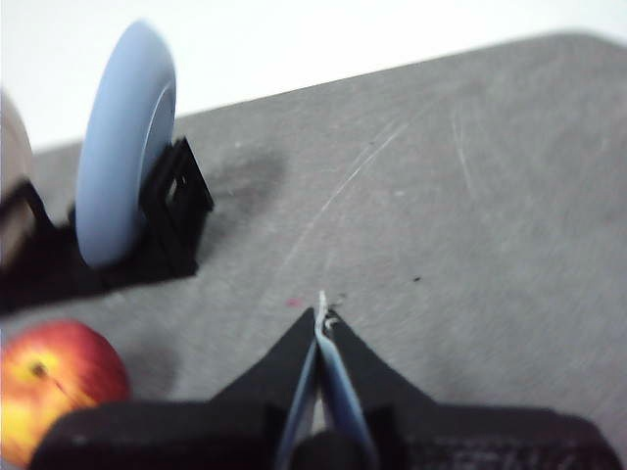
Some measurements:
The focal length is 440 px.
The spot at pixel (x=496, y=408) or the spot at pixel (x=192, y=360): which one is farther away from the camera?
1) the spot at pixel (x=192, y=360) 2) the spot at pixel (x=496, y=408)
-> 1
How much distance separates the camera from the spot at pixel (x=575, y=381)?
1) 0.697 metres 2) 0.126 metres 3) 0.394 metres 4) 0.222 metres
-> 4
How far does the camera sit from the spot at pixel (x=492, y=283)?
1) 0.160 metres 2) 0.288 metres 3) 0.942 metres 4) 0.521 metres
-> 2
